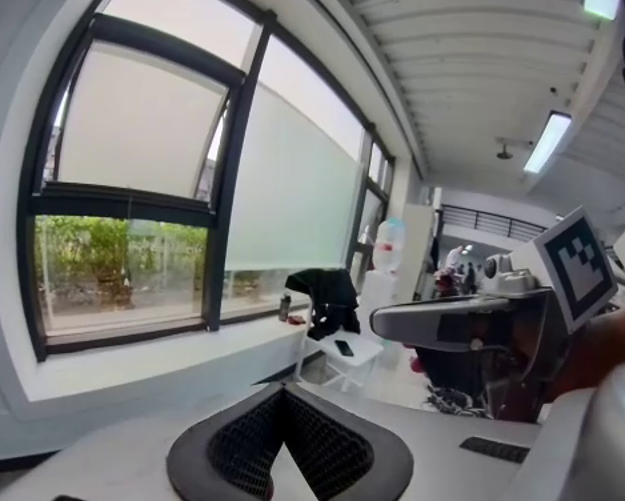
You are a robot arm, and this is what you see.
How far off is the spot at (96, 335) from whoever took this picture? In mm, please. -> Around 539 mm.
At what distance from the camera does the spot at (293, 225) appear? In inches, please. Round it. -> Around 62 in.
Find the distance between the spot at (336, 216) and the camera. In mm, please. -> Around 2063 mm.
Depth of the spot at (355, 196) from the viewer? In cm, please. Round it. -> Around 230 cm.
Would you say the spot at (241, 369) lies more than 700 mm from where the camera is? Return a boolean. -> True
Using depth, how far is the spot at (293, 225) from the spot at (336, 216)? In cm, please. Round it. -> Around 64 cm.
